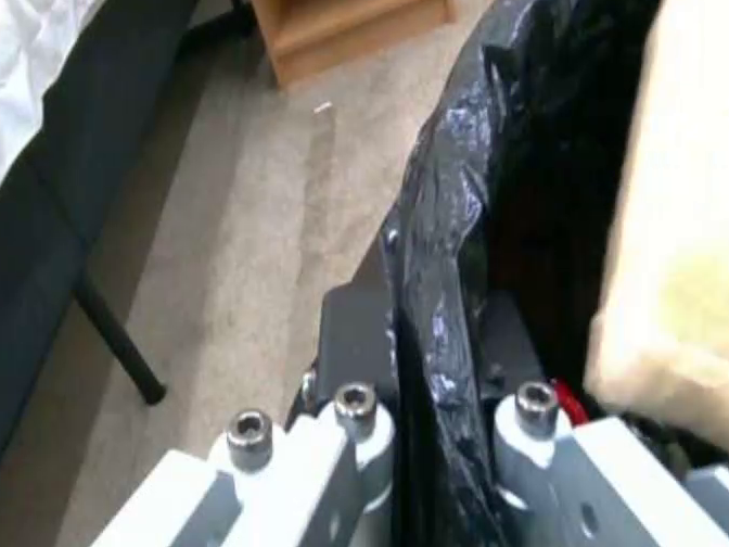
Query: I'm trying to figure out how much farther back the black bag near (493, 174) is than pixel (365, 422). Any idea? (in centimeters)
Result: 2.4
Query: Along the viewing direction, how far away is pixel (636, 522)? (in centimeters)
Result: 6.7
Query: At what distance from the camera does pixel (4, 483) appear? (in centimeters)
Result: 73.2
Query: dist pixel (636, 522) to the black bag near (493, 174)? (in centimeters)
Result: 6.1
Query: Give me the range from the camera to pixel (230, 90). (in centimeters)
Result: 126.6
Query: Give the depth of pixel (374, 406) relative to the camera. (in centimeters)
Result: 9.0
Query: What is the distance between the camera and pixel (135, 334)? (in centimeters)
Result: 84.4
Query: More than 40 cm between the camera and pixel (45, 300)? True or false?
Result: True
